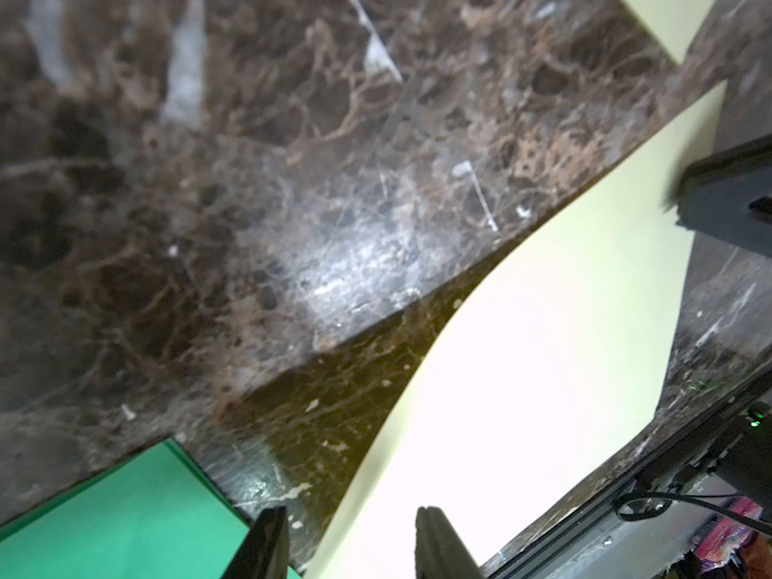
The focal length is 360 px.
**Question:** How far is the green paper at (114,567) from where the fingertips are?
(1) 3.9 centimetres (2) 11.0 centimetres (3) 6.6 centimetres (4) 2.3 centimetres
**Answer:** (3)

